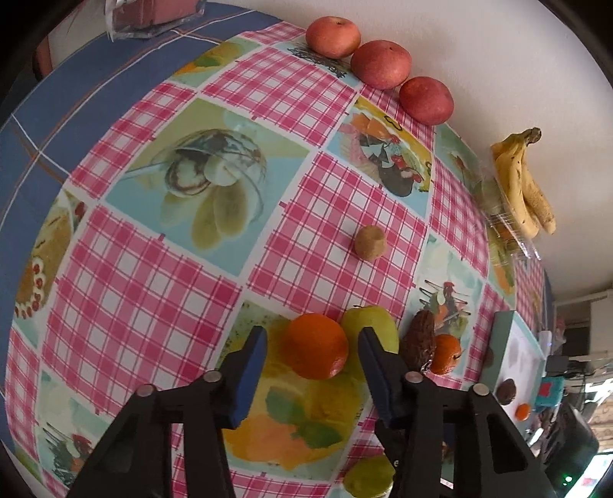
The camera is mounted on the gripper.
<question>The small brown nut-like fruit at column 371, row 244 — how wide is it in reality (cm)? Number only.</question>
<answer>2.3</answer>
<question>Determine the physical width of the small orange at column 316, row 346. Give it in cm. Number only.</question>
<answer>3.6</answer>
<question>The small orange at column 316, row 346 is how far from the camera (cm)? Number only.</question>
<answer>11.6</answer>
<question>Depth of the green fruit at column 375, row 317 from the viewer (cm)? Number only.</question>
<answer>13.4</answer>
<question>Estimate the distance from the camera to the small brown nut-like fruit at column 371, row 244. Give it in cm. Number only.</question>
<answer>15.7</answer>
